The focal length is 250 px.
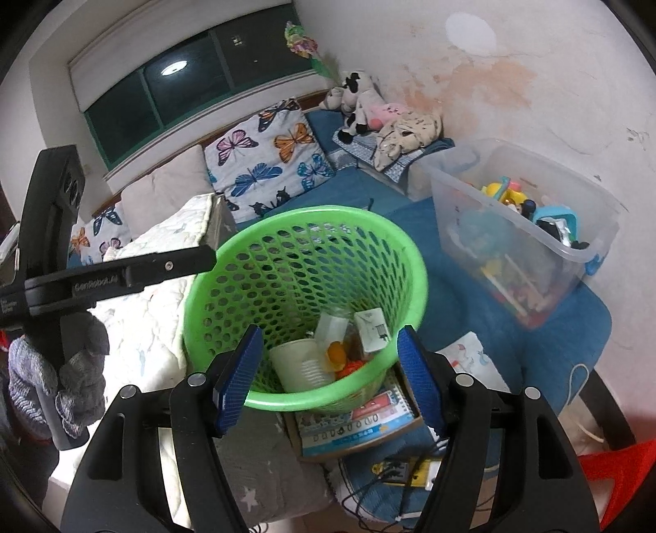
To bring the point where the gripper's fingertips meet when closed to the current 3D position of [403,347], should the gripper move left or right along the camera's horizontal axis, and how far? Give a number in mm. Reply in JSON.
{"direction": "right", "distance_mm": 33}

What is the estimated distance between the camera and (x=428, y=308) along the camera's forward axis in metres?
0.528

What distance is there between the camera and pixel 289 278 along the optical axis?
414 mm

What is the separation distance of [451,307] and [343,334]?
0.273 metres

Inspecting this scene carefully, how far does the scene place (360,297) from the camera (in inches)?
16.68

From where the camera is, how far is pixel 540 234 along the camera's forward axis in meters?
0.274

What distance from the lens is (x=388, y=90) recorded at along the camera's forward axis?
0.993 meters

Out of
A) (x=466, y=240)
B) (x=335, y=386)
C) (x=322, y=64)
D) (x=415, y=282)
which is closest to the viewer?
(x=335, y=386)

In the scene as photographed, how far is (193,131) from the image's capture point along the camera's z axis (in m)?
1.594

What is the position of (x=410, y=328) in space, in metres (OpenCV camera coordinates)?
(0.038, 0.030, 0.112)

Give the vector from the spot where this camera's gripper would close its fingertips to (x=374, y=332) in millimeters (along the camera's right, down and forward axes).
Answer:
(62, 61, 218)

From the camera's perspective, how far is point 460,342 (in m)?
0.442

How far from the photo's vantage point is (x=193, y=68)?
4.495 feet

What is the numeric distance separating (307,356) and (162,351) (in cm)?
19.2

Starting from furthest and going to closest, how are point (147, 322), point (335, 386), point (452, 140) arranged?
point (452, 140) > point (147, 322) > point (335, 386)

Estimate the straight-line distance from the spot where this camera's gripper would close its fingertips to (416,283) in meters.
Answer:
0.126

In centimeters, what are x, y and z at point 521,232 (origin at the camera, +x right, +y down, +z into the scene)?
(32.8, -5.4, 33.9)

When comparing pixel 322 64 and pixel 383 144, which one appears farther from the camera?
pixel 322 64

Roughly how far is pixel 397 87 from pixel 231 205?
97.1 cm

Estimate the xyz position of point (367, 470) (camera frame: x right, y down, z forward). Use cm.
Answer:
(6.6, 36.0, 33.0)

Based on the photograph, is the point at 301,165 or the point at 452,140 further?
the point at 301,165

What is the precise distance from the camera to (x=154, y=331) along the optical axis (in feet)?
0.868

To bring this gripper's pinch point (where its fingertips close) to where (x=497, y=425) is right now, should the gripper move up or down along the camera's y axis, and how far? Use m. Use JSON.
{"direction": "down", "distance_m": 0.020}

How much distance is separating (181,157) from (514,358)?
1.489 m

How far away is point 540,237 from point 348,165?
1.182 metres

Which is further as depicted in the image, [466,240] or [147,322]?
[466,240]

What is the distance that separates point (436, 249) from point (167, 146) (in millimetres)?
2066
